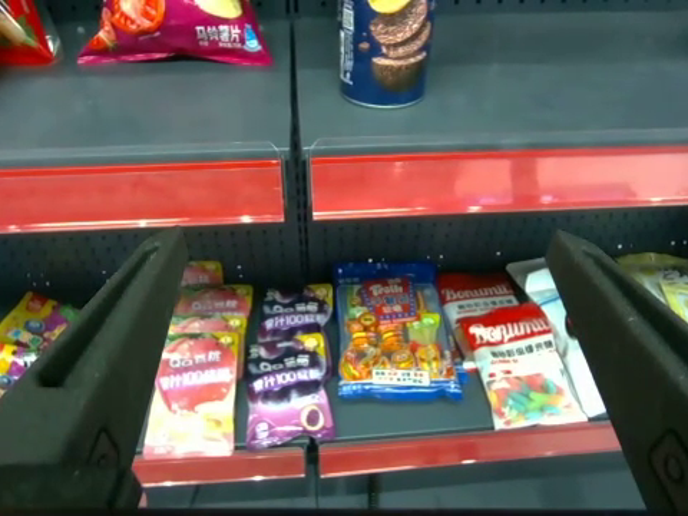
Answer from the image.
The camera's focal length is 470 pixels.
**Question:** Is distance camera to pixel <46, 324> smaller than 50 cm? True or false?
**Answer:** false

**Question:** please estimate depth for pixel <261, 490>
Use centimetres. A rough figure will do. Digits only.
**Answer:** 61

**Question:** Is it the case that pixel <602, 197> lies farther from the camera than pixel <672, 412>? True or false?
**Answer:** true

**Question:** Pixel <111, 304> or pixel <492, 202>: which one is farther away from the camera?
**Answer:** pixel <492, 202>

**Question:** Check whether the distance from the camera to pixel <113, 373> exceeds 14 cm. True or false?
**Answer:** false

